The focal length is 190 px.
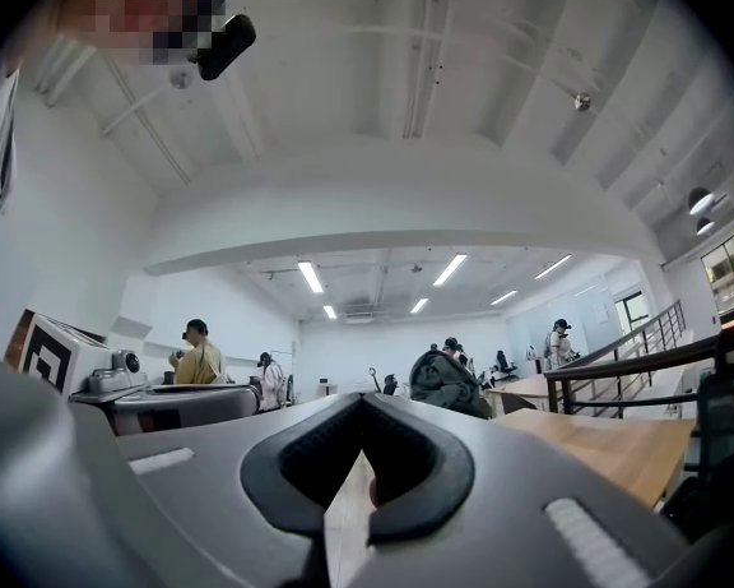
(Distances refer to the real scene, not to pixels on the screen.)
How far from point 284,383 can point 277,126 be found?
3.329 metres

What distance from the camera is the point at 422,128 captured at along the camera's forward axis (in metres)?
1.653

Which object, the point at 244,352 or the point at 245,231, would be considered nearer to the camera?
the point at 245,231

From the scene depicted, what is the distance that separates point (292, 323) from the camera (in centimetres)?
584.2

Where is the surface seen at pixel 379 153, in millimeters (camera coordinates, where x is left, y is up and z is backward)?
(-126, 1403, -1687)

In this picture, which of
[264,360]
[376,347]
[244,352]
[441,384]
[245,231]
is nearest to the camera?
[441,384]

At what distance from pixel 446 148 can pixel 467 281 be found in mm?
4561

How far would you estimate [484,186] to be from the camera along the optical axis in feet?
5.274

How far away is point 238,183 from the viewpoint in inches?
61.53

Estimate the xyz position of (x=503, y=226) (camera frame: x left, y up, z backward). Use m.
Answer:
(-1.214, 0.597, -1.462)

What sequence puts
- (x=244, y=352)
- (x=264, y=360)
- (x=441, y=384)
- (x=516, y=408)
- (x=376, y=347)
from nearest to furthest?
(x=441, y=384) < (x=516, y=408) < (x=264, y=360) < (x=244, y=352) < (x=376, y=347)

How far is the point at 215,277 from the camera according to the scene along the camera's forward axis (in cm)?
273.1

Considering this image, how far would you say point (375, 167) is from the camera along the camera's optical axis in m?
1.616

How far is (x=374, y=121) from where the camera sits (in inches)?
64.30

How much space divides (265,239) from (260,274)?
283.2cm

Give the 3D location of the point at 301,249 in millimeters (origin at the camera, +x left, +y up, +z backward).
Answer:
(526, 358, -1482)

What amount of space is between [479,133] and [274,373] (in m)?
4.397

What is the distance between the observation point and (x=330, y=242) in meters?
1.450

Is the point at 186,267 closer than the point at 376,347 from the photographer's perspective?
Yes

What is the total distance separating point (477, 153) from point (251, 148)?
245.9 centimetres

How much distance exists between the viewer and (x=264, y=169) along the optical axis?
161.1cm

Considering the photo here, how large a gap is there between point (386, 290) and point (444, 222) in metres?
4.245

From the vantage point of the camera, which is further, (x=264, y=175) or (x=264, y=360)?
(x=264, y=360)
